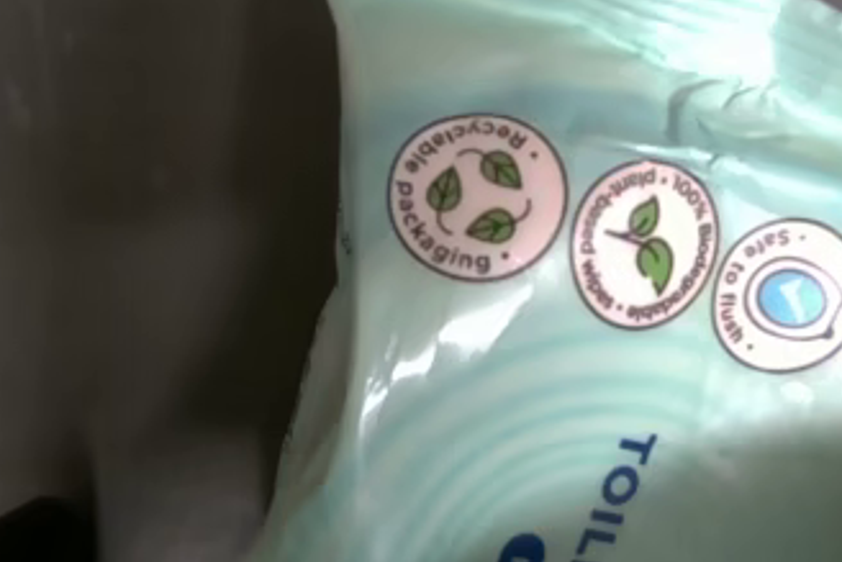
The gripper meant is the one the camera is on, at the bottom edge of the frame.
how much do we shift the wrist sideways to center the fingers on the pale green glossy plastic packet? 0.9 in right
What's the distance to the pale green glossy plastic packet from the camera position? 3.0 in
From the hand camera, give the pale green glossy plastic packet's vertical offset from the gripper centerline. 1.7 in up
